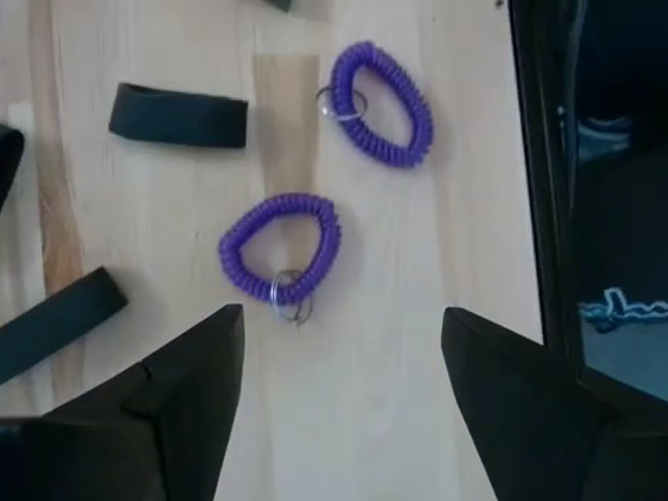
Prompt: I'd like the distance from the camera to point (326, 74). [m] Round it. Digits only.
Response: 0.21

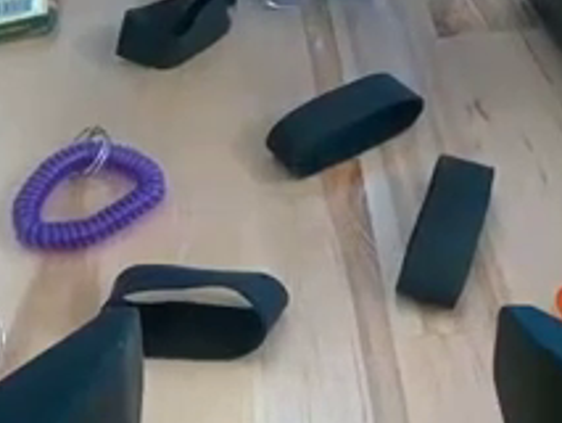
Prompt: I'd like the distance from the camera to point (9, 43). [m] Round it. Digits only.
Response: 0.39

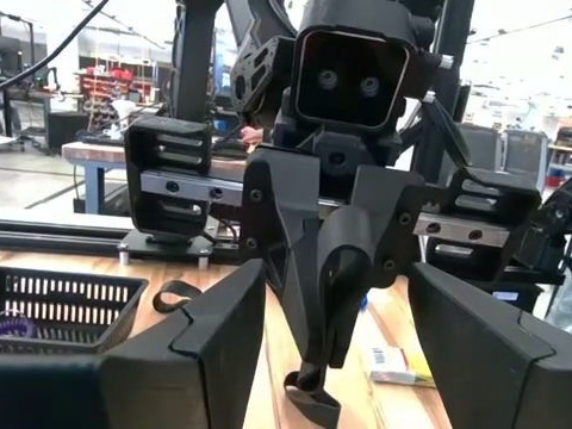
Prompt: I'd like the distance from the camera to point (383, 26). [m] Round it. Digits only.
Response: 0.15

